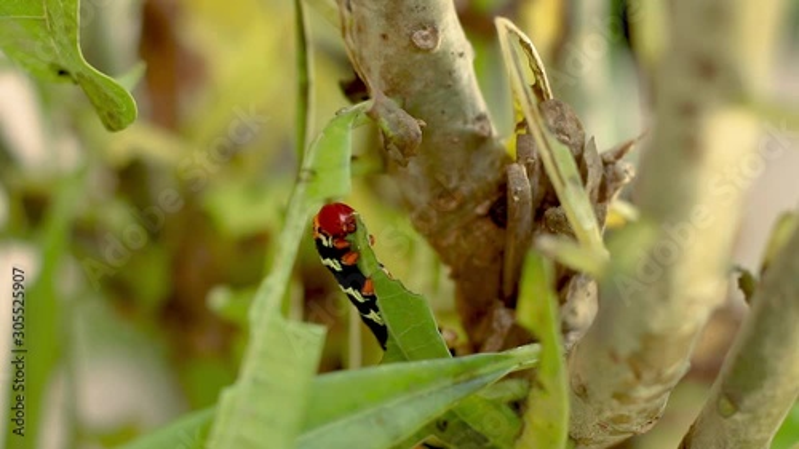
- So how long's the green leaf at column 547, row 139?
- approximately 0.08 m
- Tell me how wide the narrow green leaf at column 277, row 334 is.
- approximately 0.02 m
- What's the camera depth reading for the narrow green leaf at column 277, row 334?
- approximately 0.50 m
